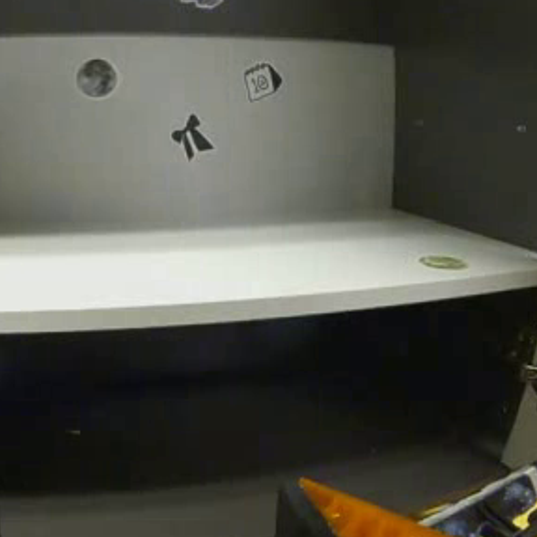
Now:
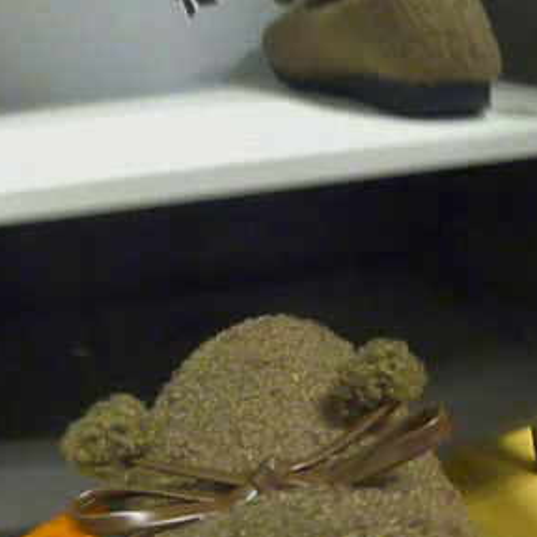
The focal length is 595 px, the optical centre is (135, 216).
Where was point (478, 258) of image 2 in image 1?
[416, 368]
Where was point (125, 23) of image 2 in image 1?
[134, 162]
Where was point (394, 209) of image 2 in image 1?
[347, 324]
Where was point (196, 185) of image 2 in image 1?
[186, 313]
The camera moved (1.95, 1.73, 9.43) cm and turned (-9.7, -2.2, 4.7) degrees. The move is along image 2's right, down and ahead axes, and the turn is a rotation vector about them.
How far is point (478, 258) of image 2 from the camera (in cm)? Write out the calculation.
Same point in image 1: (416, 368)
Lens distortion: too large to triangulate
Depth by eye: about 45.1 cm
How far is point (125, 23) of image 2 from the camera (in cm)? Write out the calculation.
Same point in image 1: (134, 162)
Lens distortion: too large to triangulate
Depth by eye: about 46.3 cm
